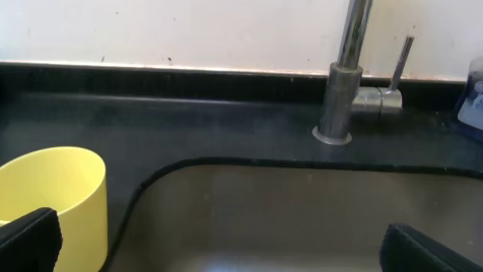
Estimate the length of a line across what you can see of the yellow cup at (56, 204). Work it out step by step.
Physical size ~ 9.8 cm
Endpoints: (15, 159), (104, 258)
Apparent size = sqrt((104 - 15)**2 + (258 - 159)**2) = 133 px
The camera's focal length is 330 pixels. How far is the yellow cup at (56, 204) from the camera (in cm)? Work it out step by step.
Depth = focal length * physical size / apparent size = 330 * 9.8 / 133 = 24.3 cm
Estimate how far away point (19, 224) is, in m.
0.08
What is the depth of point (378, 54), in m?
0.47
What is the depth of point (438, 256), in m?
0.08
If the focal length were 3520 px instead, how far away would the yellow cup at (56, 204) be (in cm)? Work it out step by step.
Depth = focal length * physical size / apparent size = 3520 * 9.8 / 133 = 259.4 cm
